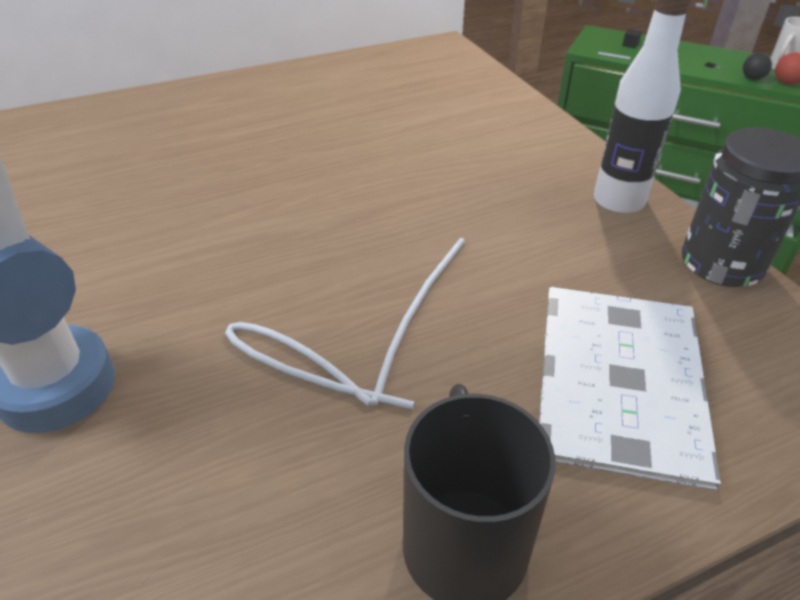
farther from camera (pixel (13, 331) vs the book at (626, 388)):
book at (626, 388)
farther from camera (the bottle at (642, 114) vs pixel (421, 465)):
bottle at (642, 114)
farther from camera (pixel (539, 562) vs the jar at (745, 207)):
jar at (745, 207)
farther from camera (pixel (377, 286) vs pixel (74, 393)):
pixel (377, 286)
